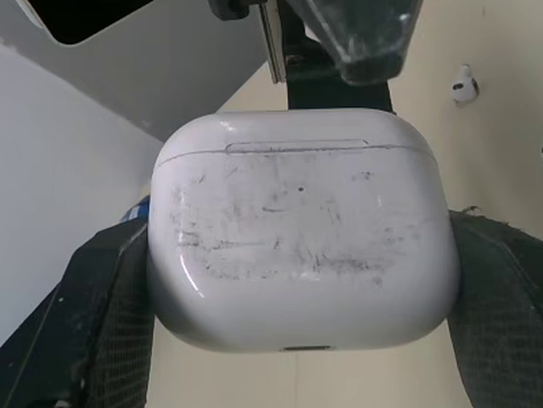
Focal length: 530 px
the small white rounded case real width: 5 cm
